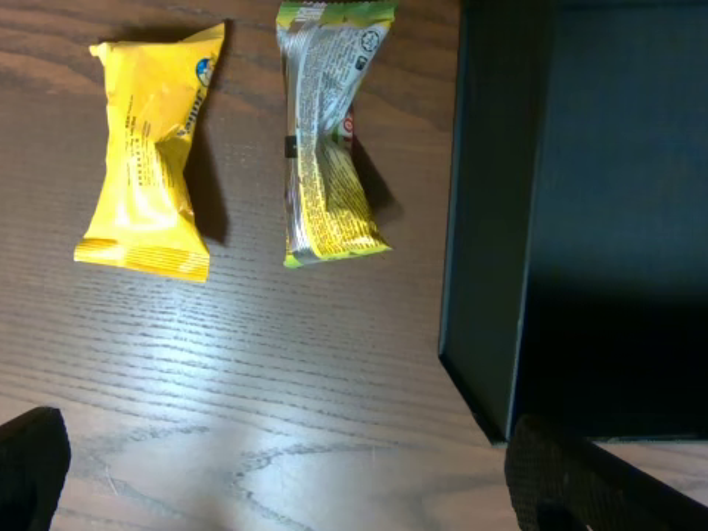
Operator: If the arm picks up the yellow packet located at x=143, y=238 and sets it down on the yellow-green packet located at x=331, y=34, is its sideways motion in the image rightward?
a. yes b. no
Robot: a
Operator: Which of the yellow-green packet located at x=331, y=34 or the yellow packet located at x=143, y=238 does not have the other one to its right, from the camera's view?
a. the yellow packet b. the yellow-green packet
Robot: b
